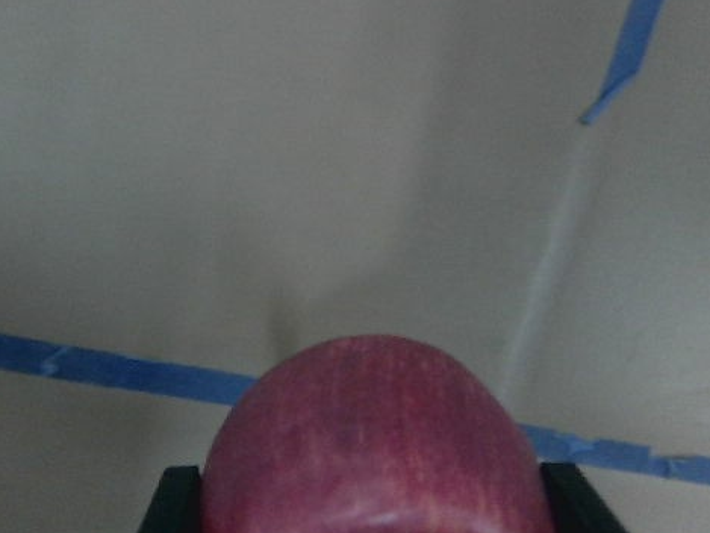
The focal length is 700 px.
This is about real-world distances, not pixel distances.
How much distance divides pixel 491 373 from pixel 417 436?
111 millimetres

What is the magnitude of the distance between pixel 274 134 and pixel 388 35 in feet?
0.14

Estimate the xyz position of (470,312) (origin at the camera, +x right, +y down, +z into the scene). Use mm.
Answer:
(35, 14, 216)

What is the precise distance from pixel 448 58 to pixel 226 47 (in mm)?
62

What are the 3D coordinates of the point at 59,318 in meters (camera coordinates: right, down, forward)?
(-0.081, 0.014, 0.189)

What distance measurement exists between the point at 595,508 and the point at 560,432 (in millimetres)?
120

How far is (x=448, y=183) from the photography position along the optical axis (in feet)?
0.68

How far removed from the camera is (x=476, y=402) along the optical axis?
0.13 m

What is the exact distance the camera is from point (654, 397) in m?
0.24

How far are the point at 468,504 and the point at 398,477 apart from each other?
11 millimetres

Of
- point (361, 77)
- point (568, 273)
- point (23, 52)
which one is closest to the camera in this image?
point (23, 52)

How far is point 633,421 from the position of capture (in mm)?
238

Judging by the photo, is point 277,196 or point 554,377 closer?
point 277,196

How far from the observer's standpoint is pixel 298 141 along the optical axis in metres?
0.19

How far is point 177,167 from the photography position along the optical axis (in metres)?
0.19

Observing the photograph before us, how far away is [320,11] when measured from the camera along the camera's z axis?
18.7 centimetres

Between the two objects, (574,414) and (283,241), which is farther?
(574,414)

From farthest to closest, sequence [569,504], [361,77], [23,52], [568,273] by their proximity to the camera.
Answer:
[568,273]
[361,77]
[23,52]
[569,504]

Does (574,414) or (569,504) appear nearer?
(569,504)

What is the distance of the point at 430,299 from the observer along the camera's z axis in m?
0.21

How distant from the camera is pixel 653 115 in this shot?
8.50 inches

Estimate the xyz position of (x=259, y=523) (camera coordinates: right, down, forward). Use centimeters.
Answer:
(-1.5, 4.0, 10.9)

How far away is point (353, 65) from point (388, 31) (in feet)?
0.04
